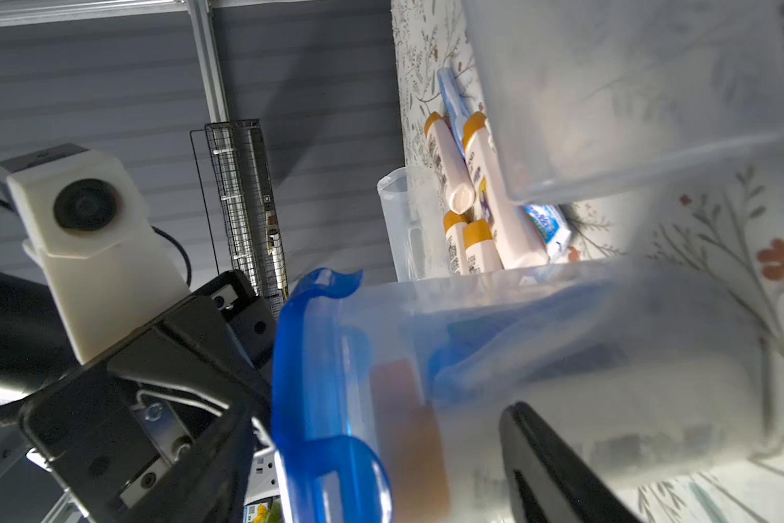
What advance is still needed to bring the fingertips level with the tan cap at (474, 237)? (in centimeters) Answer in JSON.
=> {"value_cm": 20.3}
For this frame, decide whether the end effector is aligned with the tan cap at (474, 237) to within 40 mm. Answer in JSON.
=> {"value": false}
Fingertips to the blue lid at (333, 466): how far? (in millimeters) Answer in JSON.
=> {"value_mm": 16}
